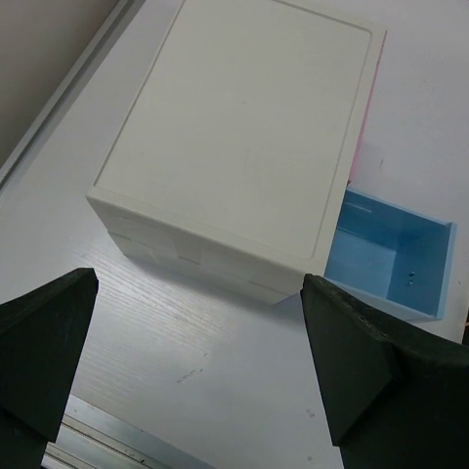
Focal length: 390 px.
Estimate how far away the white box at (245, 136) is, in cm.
28.2
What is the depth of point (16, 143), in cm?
48.7
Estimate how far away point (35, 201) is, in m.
0.424
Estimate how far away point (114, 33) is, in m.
0.506
